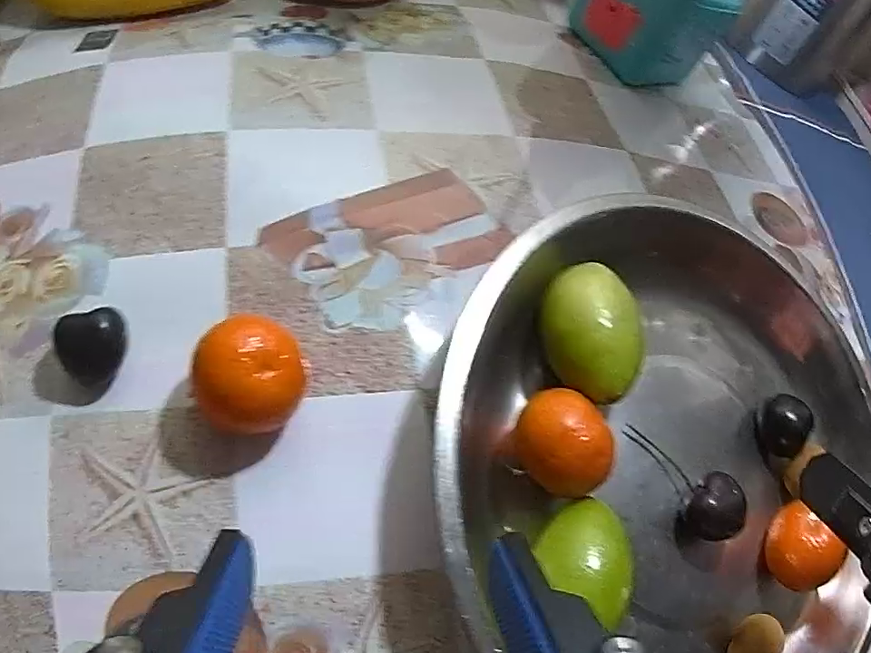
The photo shows the tangerine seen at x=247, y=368, relative to the bowl seen at x=736, y=332, on the left.
the way the dark cherry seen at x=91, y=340 has to move sideways to be horizontally centred in the shot: right.
toward the teal box seen at x=650, y=33, the camera-relative depth direction for the tangerine: farther
